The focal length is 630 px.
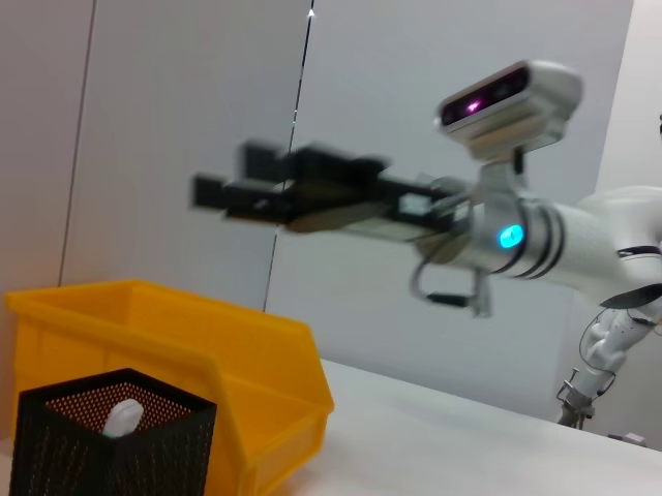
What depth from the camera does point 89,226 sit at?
0.546m

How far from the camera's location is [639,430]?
97.10 inches

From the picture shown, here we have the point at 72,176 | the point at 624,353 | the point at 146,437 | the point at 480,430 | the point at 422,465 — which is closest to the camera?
the point at 146,437

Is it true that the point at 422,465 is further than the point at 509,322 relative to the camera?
No

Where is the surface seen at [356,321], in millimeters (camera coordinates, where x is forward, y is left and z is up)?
(888, -46, -101)

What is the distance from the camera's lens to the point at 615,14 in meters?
0.768

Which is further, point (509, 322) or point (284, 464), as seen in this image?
point (509, 322)

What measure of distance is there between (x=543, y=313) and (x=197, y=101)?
19.63 inches

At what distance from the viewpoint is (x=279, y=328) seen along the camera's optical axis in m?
0.525

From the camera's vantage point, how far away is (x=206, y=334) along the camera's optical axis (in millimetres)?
552

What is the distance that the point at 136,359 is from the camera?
42.4 centimetres

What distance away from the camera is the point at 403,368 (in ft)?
2.849

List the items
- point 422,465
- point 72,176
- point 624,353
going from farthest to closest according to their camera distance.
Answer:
point 624,353 > point 422,465 > point 72,176

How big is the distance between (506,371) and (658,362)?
1938 mm

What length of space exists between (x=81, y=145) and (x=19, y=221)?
84mm

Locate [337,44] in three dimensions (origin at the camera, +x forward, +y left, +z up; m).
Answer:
(0.877, -0.019, 0.286)

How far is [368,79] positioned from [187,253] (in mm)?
360

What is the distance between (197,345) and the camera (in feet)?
1.828

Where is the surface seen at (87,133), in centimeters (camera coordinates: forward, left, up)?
(52.3, 19.5, 9.7)

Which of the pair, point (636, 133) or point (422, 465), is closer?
point (422, 465)

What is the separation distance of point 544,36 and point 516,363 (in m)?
0.415

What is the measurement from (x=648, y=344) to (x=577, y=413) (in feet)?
1.984

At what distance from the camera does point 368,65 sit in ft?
2.839
